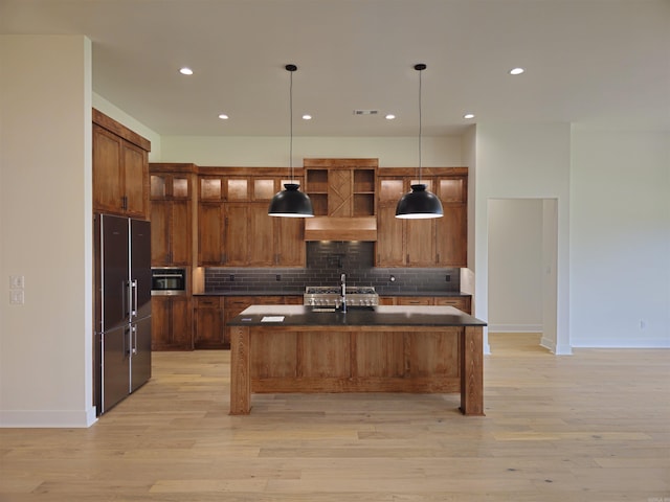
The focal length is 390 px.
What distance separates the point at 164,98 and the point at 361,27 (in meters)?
2.84

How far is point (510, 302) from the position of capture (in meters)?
7.48

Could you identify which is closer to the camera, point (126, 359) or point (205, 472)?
point (205, 472)

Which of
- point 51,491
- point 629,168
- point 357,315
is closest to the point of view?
point 51,491

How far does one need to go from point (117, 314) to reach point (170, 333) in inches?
92.4

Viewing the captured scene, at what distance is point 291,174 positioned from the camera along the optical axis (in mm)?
6387

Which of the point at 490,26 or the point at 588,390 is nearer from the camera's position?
the point at 490,26

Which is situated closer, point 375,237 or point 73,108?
point 73,108

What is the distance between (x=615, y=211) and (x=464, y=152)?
101 inches

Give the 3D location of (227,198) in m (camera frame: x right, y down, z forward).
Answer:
(-1.76, -0.87, 6.42)

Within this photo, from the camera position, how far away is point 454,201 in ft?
20.9

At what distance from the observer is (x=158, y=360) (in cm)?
559

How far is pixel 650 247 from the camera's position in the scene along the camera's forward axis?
6293 millimetres

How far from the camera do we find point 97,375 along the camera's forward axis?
359 centimetres

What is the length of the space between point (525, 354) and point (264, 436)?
436cm

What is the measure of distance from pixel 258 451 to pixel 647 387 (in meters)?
4.38

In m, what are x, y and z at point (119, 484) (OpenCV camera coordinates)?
(-1.41, 1.54, 2.57)

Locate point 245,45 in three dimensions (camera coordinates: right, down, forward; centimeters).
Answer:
(-82, -188, 357)

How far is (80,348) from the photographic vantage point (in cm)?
340

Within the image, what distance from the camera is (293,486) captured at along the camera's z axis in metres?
2.54

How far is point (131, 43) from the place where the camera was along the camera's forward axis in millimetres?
3541

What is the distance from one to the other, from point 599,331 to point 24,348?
7573mm

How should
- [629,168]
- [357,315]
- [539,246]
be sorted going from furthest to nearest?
[539,246], [629,168], [357,315]
